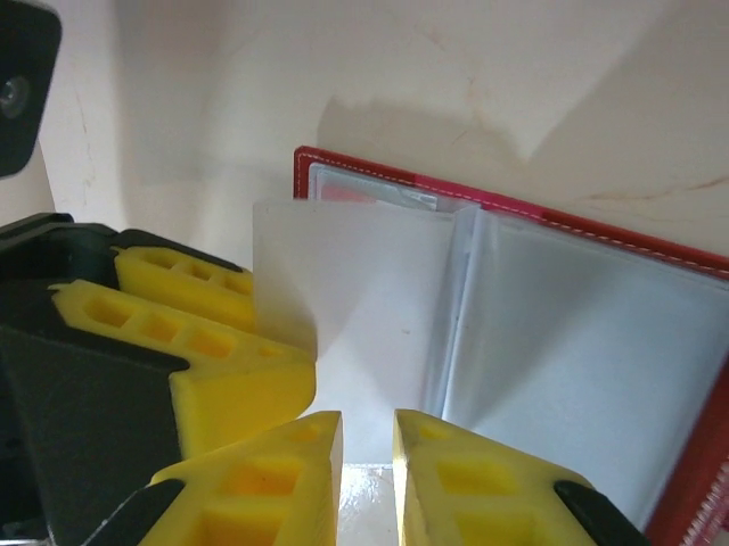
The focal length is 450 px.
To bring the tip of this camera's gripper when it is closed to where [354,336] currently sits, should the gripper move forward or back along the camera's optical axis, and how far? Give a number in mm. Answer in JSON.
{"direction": "forward", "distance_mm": 40}

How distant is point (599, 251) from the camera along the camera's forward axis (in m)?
0.107

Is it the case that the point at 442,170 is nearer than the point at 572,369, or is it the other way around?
the point at 572,369

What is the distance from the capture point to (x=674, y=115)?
0.091 meters

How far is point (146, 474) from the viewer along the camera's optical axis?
99 millimetres

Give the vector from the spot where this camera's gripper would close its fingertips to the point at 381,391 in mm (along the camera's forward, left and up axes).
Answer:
(49, -5, -4)

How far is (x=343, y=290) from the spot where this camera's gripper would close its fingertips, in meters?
0.044

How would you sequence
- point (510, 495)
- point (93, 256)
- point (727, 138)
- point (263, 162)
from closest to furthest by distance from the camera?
point (510, 495), point (727, 138), point (93, 256), point (263, 162)

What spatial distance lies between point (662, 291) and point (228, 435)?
102 mm

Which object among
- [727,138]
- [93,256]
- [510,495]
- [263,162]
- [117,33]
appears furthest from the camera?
[117,33]

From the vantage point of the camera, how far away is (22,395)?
0.091 meters

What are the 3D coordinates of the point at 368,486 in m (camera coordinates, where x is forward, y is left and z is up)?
(0.208, -0.003, -0.100)

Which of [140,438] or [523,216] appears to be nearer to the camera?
[140,438]

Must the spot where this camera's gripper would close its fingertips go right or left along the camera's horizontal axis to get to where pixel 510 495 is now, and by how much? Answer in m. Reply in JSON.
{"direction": "right", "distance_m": 0.020}

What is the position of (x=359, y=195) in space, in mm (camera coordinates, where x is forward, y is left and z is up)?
(163, 1, 28)

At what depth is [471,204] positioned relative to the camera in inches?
5.08

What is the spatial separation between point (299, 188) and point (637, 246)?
12.7 cm

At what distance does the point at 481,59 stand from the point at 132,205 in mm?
313

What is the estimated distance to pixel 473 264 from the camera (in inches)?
5.14

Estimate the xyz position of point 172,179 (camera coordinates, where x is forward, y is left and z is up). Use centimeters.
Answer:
(28.1, 12.0, 5.9)

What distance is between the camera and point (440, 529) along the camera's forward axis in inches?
2.09

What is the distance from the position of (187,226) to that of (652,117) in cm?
25.4

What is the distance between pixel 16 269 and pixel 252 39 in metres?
0.127

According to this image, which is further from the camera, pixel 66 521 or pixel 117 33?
pixel 117 33

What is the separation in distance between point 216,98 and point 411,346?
0.524 feet

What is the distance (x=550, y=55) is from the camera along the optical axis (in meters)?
0.105

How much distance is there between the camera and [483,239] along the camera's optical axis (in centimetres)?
12.9
